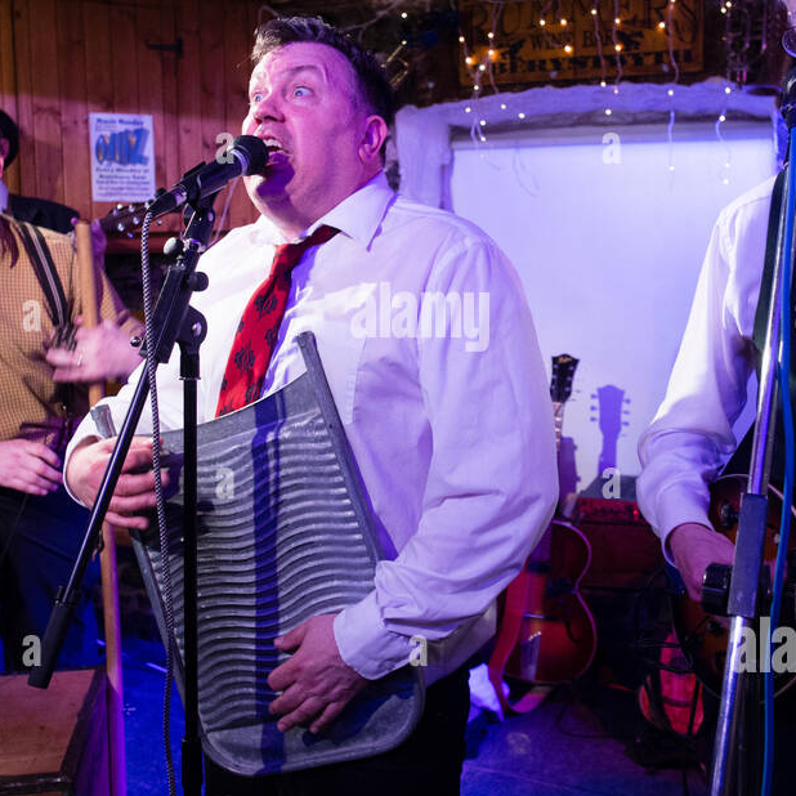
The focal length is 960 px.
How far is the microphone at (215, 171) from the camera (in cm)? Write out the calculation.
Opposite edges: (147, 203), (268, 147)
Actual span across the view ≈ 24.4 cm
Span in the image = √((268 − 147)² + (203 − 147)²) = 133 px
Distance from the camera = focal length × actual span ÷ span in the image = 960 × 24.4 ÷ 133 = 176.1 cm
